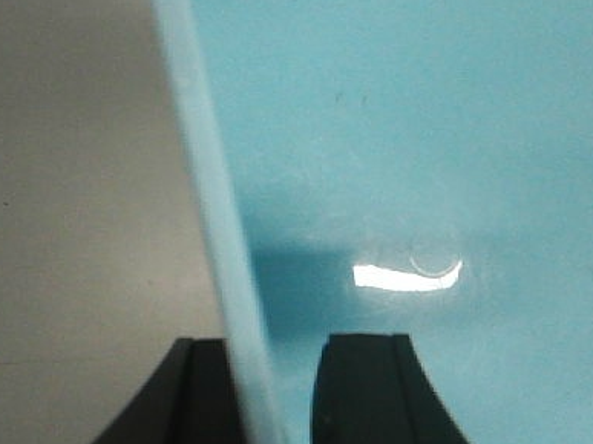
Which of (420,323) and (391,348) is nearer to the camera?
(391,348)

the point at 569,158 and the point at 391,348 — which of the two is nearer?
the point at 391,348

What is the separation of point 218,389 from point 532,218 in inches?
4.34

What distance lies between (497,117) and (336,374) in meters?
0.105

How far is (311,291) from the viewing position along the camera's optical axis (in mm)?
174

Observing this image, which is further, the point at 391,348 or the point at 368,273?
the point at 368,273

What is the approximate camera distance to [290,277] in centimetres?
17.3

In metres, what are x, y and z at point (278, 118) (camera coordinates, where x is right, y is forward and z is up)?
(-0.004, 0.170, 0.023)

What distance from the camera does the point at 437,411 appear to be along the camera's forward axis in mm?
89

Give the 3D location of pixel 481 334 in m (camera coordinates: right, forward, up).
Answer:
(0.042, 0.174, -0.025)

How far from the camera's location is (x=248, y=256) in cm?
17.3

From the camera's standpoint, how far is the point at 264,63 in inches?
6.67

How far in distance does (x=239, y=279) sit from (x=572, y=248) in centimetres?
10.0

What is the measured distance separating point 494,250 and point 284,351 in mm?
54

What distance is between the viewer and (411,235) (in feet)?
0.569

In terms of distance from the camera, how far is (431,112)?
175mm

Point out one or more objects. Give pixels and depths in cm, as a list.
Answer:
- blue bin (497, 66): 18.0 cm

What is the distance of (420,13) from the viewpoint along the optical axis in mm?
174
